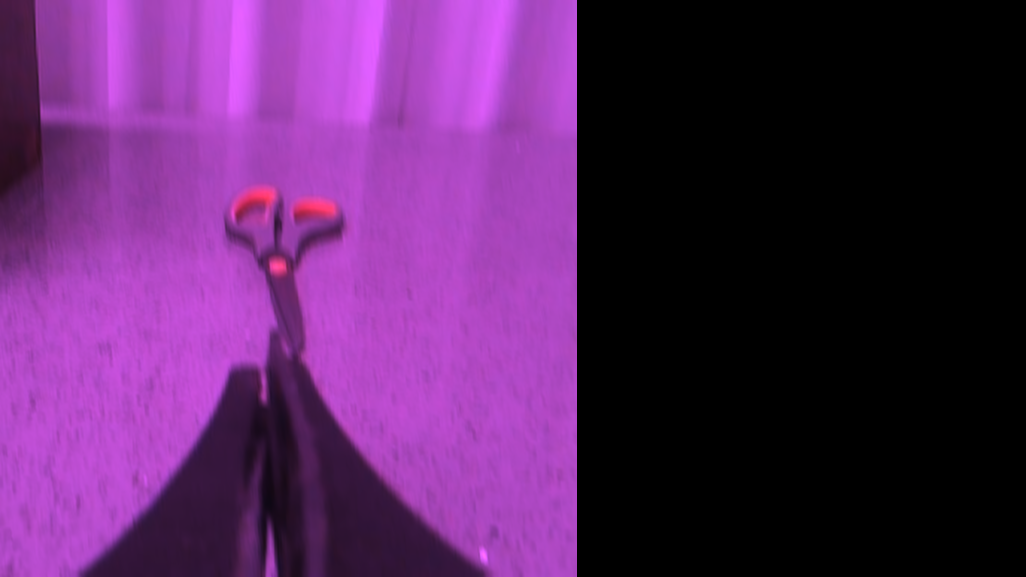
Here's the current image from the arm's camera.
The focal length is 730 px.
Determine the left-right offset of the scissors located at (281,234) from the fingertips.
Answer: right by 0.4 inches
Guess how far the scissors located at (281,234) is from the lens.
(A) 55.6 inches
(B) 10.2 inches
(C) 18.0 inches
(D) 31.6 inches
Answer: C
